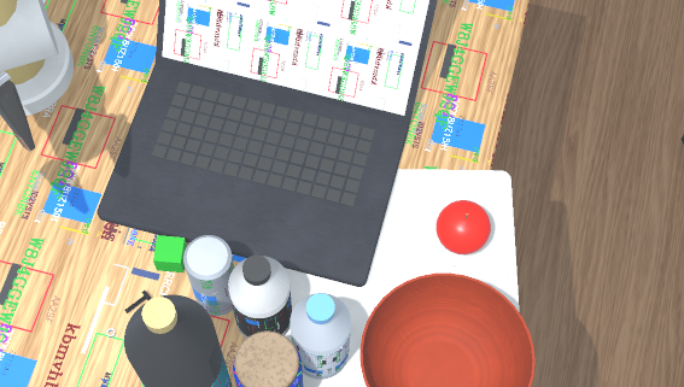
Is the cube @ [169, 253] located more distant from the camera compared to the jar @ [269, 377]?
1) Yes 2) No
Answer:
1
Estimate how far from the lens the spot at pixel [522, 274] is.
1) 12.9 feet 2) 7.5 feet
Answer:
2
Next, the distance between the bowl @ [446, 358] and the cube @ [169, 253].
1) 0.7 feet 2) 1.2 feet 3) 1.9 feet
Answer:
2
I want to know how far the bowl @ [446, 358] is from the camera.
1) 4.2 feet 2) 2.5 feet
Answer:
1
Distance of the spot at pixel [326, 125] from the lens?
1) 4.6 feet 2) 9.7 feet 3) 1.0 feet 4) 2.2 feet
Answer:
1
Tell me how far into the scene the spot at pixel [408, 351] sits, measured from the camera.
1) 4.2 feet 2) 7.9 feet 3) 2.2 feet
Answer:
1
Using depth, how far is the spot at pixel [170, 136] from the spot at pixel [408, 351]?
1) 2.7 feet 2) 0.6 feet 3) 1.3 feet 4) 0.3 feet
Answer:
3
What is the distance between the spot at pixel [173, 154] and the jar @ [269, 377], measured point to point?
1) 2.1 feet 2) 1.2 feet
Answer:
2
